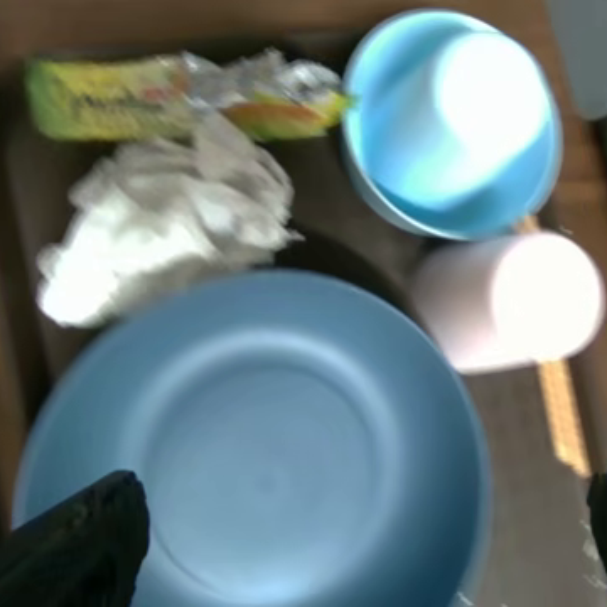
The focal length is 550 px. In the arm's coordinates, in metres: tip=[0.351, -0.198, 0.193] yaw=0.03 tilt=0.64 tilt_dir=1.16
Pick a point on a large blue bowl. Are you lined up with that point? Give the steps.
Large blue bowl: at (255, 456)
Going straight down, the gripper lands at: (248, 411)
Gap right in the picture ≈ 0.004 m
Gap up in the picture ≈ -0.023 m
Picture right, in the arm's axes = (cos(yaw), sin(yaw)) = (cos(0.03), sin(0.03)) = (1.000, 0.030)
Picture up, in the arm's axes = (-sin(yaw), cos(yaw)) = (-0.030, 1.000)
Move = gap right × picture right + gap up × picture up = 0.004 × (1.000, 0.030) + (-0.023) × (-0.030, 1.000) = (0.005, -0.023) m
Goal = tip + move = (0.351, -0.198) + (0.005, -0.023) = (0.356, -0.221) m
Distance to move = √(0.005² + (-0.023)²) = 0.024 m
Lined up (within 0.02 m)? 0.024 ≥ 0.02, so no
